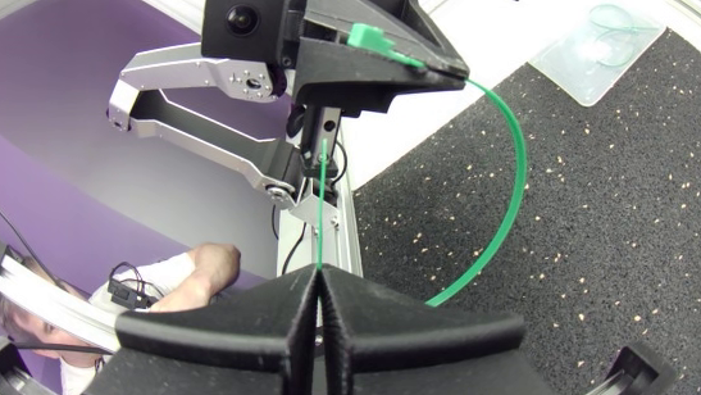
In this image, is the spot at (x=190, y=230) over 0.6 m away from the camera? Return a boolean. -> True
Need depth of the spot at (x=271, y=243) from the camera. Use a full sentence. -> The camera sees the spot at (x=271, y=243) at a depth of 1.68 m.
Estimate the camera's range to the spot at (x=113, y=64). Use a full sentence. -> The spot at (x=113, y=64) has a depth from the camera of 1.17 m.
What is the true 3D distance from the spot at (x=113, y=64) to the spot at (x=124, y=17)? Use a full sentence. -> distance from the spot at (x=113, y=64) to the spot at (x=124, y=17) is roughly 0.51 m
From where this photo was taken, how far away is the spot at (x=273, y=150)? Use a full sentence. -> The spot at (x=273, y=150) appears at a camera distance of 0.40 m.
